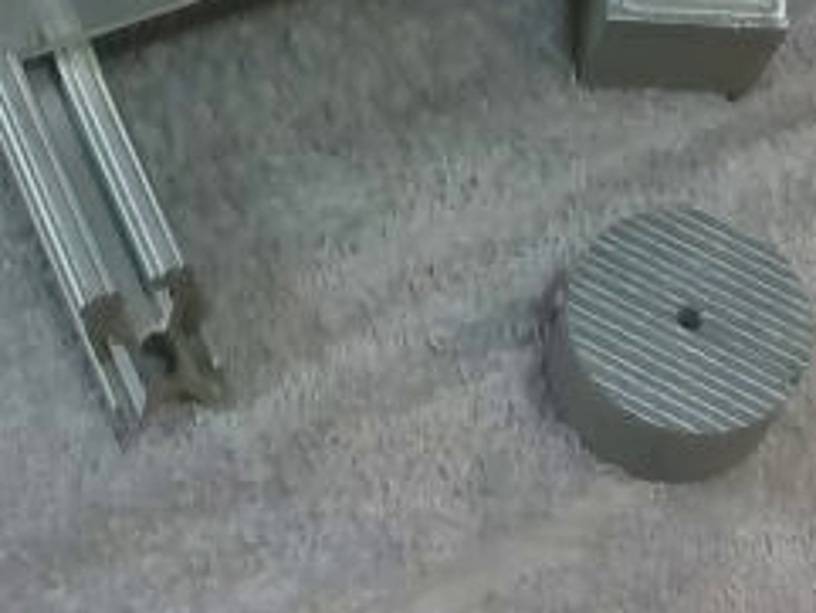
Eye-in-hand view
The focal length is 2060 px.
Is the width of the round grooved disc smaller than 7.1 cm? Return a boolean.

True

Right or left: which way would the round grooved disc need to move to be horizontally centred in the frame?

Left

